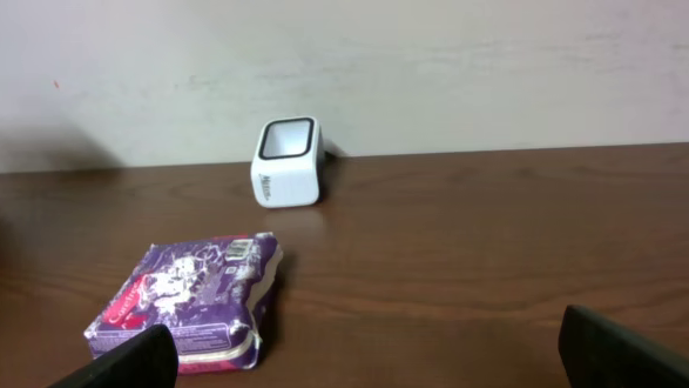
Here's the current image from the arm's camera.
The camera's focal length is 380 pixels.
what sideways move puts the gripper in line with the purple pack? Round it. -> 0.13 metres to the left, approximately.
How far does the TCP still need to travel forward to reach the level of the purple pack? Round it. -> Roughly 0.18 metres.
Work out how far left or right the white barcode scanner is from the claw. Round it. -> It's 0.09 metres to the left.
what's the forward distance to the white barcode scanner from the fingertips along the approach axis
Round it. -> The white barcode scanner: 0.41 metres.
